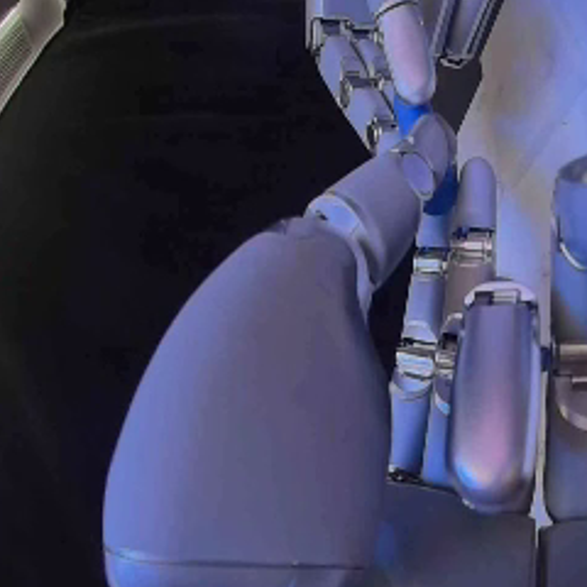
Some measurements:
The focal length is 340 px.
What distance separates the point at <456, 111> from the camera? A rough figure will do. ~15 in
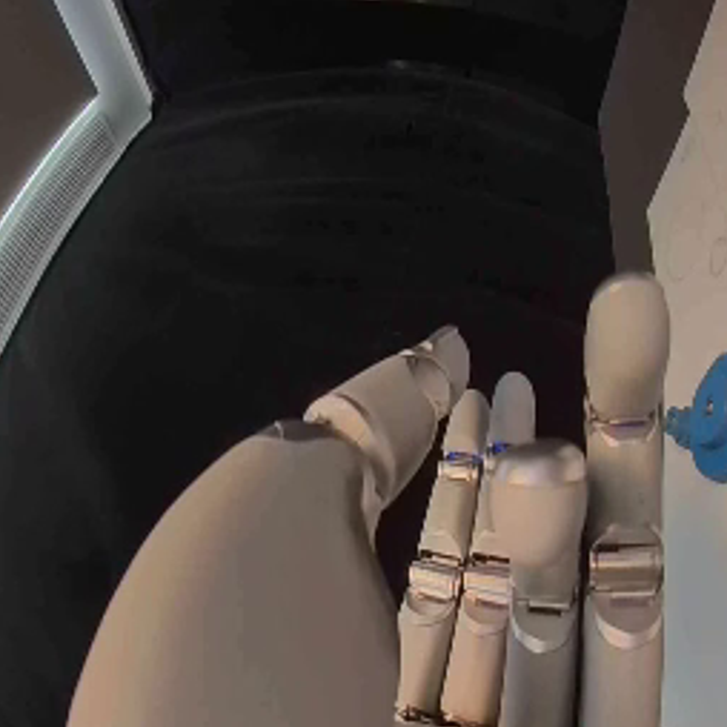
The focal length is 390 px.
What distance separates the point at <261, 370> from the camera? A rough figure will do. ~30 in
